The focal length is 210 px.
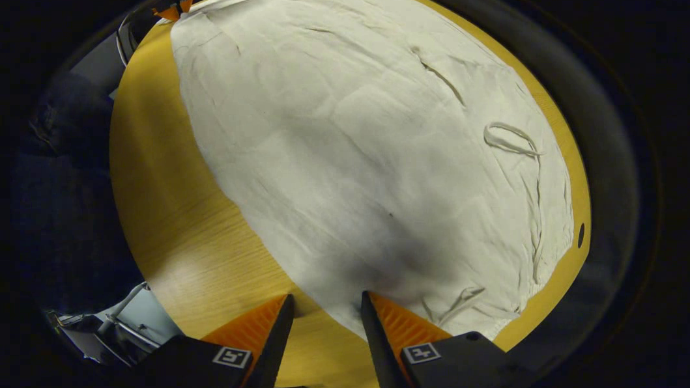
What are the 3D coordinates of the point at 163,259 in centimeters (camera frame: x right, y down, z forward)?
(-17.1, 6.8, 13.5)

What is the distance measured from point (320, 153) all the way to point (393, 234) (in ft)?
0.29

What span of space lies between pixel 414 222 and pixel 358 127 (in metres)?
0.09

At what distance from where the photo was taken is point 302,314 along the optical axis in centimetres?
14.7

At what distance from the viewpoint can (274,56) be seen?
15.4cm

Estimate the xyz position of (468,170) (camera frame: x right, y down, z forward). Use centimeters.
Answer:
(11.0, -2.5, 16.5)

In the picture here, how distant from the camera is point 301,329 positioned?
0.480ft

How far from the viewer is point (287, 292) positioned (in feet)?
0.48

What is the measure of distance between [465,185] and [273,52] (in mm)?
226

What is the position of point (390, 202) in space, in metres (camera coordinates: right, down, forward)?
(0.034, 0.007, 0.155)

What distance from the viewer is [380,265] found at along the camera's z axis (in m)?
0.15

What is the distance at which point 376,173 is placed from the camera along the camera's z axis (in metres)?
0.16

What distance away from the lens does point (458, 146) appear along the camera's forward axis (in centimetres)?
16.6

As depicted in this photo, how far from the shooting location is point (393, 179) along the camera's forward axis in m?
0.16

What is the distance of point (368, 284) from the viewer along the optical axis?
0.492ft

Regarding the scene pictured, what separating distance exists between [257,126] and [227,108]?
39mm

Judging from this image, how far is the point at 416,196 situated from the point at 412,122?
70 millimetres

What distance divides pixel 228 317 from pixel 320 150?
0.19m
